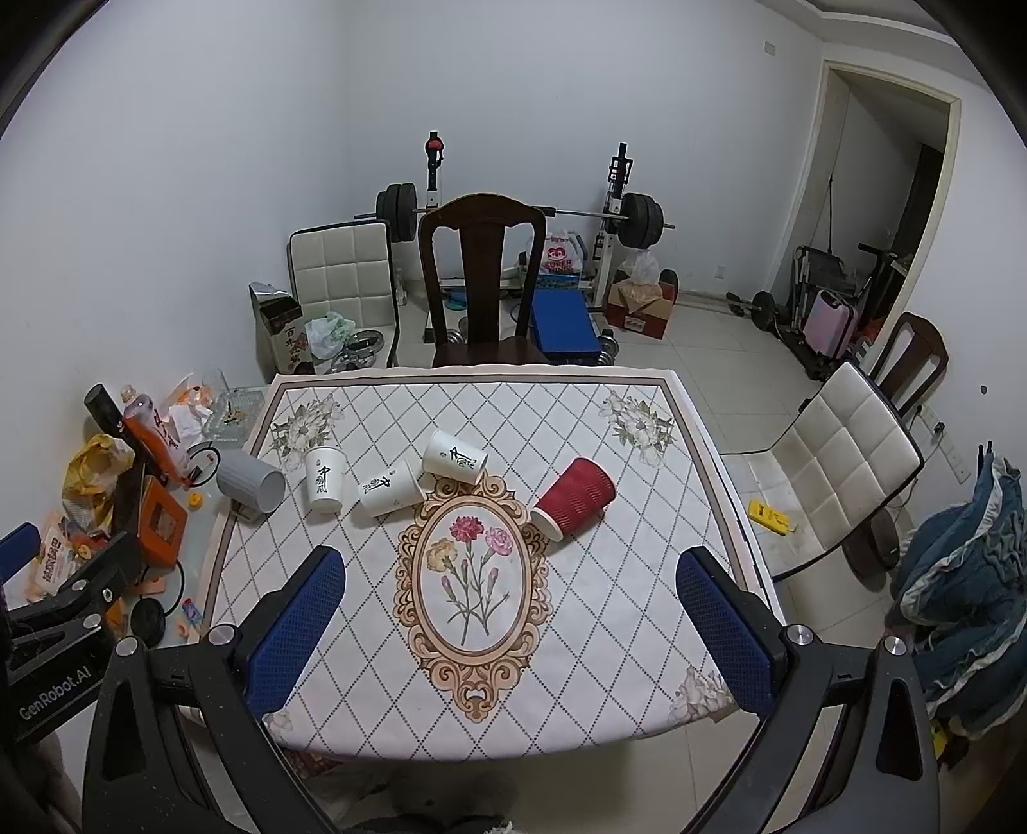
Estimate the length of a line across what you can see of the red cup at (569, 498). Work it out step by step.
Physical span ≈ 7.3 cm
Edge pixels: (554, 483), (590, 518)
Span in the image = √((590 - 554)² + (518 - 483)²) = 50 px
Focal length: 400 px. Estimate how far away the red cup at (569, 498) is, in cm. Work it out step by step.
Depth = focal length × physical span / span in the image = 400 × 7.3 / 50 = 58.4 cm
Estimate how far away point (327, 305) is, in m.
1.376
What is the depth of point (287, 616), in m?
0.077
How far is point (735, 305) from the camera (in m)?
2.637
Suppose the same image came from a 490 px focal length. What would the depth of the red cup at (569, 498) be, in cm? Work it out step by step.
Depth = focal length × physical span / span in the image = 490 × 7.3 / 50 = 71.5 cm
